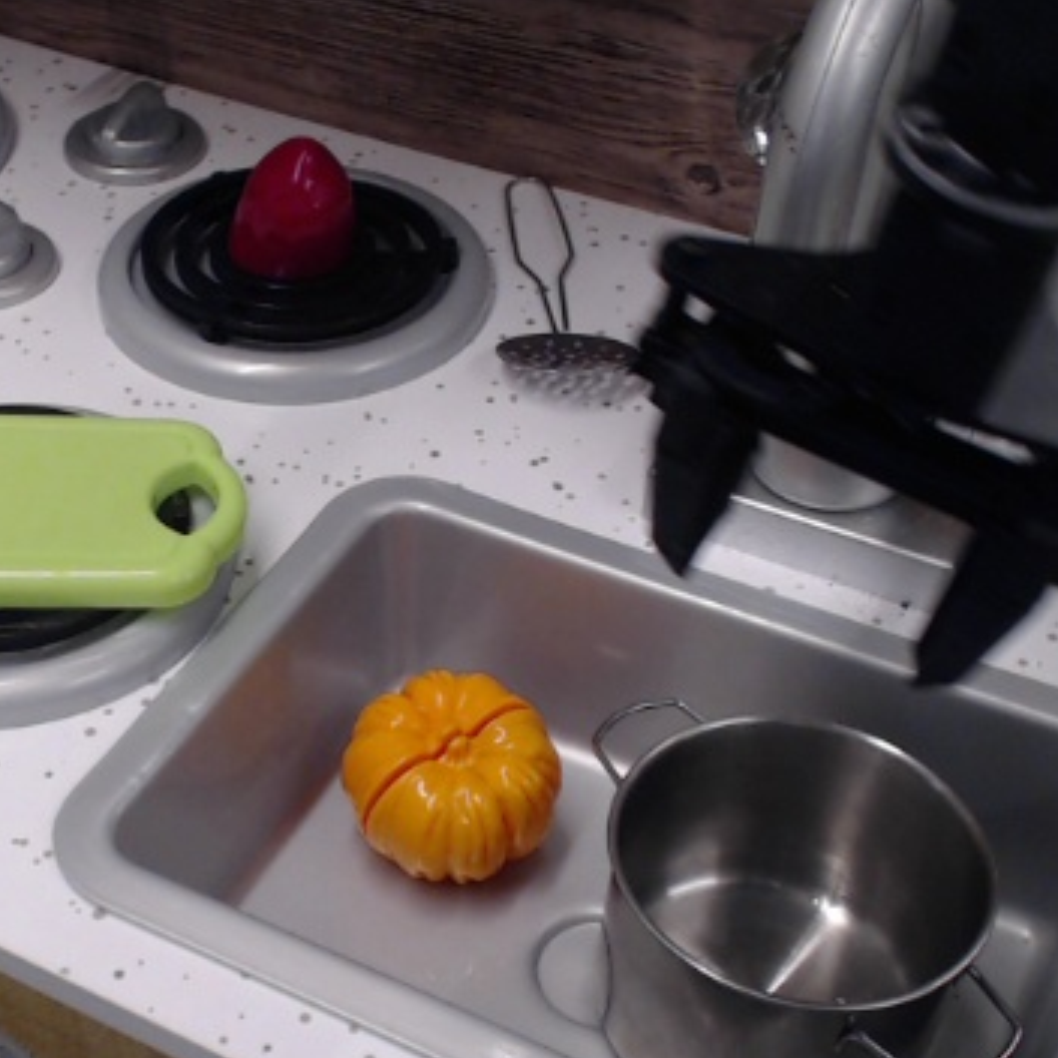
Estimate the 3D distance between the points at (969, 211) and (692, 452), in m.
0.082
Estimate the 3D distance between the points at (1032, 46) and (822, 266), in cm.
7.4
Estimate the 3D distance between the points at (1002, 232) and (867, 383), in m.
0.045
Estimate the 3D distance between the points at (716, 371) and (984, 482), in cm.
5.3
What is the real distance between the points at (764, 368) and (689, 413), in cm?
1.7
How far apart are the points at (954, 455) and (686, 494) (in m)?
0.051
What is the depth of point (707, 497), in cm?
36.5
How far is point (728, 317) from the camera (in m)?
0.347
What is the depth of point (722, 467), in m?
0.364
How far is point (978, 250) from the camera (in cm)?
29.7
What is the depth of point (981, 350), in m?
0.309
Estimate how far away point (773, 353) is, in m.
0.353
